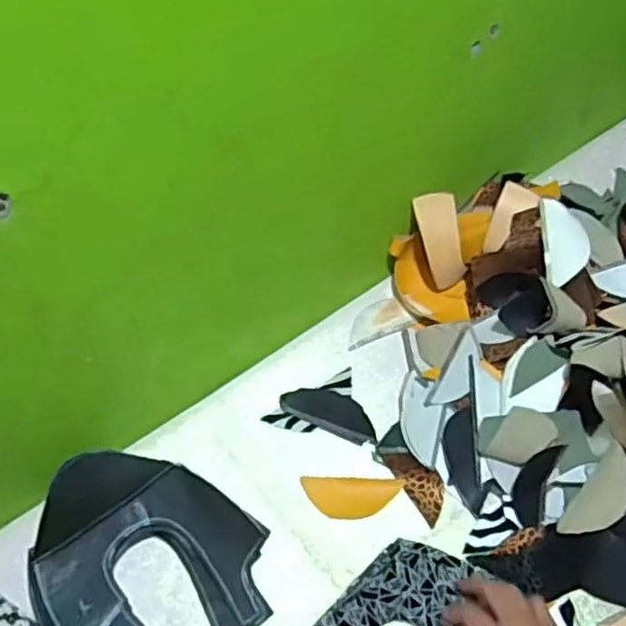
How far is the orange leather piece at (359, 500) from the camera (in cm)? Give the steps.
Opposite edges: (301, 485), (404, 488)
Actual span ~ 10.7 cm
Span in the image = sqrt((404 - 301)**2 + (488 - 485)**2) = 103 px
Focal length ~ 700 px
Distance from the camera = focal length * actual span / span in the image = 700 * 10.7 / 103 = 72.7 cm
